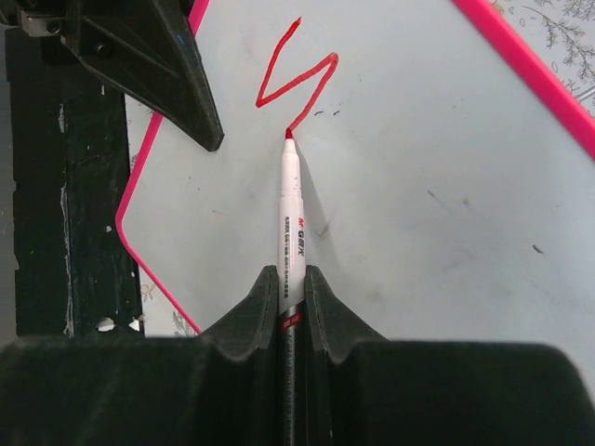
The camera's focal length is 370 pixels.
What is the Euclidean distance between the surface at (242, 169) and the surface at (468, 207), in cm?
About 10.7 cm

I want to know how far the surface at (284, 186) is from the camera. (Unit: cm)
About 14.5 cm

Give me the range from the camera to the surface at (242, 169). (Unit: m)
About 0.184 m

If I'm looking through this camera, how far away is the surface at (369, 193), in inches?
About 5.9 in

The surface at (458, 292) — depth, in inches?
About 5.7 in

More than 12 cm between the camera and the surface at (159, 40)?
Yes

